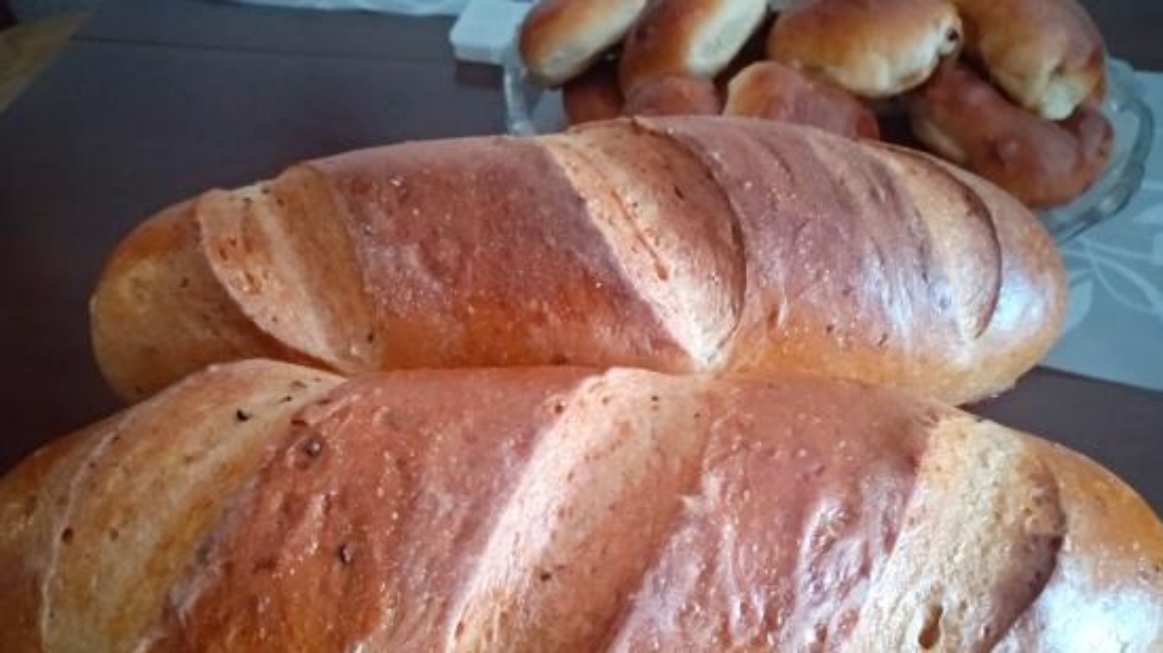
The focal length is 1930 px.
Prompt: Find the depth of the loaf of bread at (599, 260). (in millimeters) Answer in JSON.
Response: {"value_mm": 694}

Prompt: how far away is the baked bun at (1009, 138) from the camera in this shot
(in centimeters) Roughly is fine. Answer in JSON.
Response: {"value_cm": 81}

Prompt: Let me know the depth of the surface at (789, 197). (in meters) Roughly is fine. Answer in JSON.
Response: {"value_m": 0.71}

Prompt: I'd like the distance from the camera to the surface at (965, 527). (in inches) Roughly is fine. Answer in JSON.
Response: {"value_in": 24}

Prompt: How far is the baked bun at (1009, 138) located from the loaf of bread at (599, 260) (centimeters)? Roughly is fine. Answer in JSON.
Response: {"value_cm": 22}

